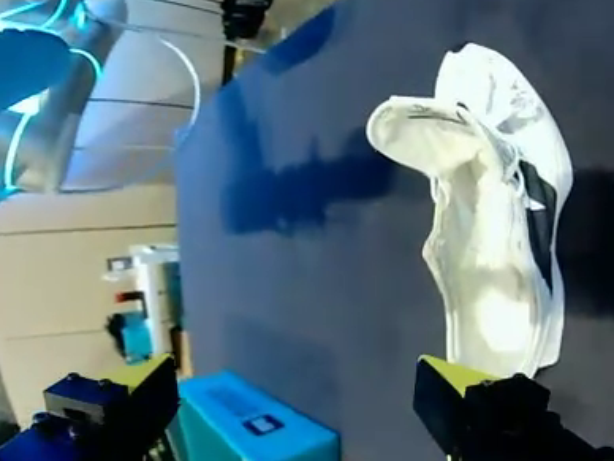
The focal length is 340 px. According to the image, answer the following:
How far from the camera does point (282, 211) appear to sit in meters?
0.530

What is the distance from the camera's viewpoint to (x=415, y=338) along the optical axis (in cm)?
34.4

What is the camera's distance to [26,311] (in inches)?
63.44

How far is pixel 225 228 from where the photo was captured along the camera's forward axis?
2.283ft

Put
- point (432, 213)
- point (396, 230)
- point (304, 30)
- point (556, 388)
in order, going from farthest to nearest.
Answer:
point (304, 30) → point (396, 230) → point (432, 213) → point (556, 388)

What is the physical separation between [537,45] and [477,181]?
0.168m

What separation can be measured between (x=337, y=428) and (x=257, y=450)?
12.5cm

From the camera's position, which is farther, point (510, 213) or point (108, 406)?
point (510, 213)

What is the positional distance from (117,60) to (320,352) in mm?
2105

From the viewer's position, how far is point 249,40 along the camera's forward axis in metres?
2.110

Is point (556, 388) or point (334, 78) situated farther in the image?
point (334, 78)

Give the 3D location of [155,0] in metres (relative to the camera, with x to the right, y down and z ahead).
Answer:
(-1.040, -1.611, 1.757)

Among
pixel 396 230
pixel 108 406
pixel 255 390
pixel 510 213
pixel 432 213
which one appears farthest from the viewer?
pixel 255 390

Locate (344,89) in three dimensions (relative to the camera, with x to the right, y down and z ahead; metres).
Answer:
(0.050, -0.185, 0.412)

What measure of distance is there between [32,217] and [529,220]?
89.80 inches

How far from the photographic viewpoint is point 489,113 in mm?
191

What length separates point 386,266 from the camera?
37.5 centimetres

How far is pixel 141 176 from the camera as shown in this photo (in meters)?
1.955

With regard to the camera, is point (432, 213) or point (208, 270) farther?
point (208, 270)

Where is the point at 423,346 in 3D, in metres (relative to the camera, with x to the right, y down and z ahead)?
(0.128, 0.126, 0.336)

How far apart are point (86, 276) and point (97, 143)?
87.6cm

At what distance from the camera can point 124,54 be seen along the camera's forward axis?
168.1cm

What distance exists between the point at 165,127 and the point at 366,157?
1963 mm
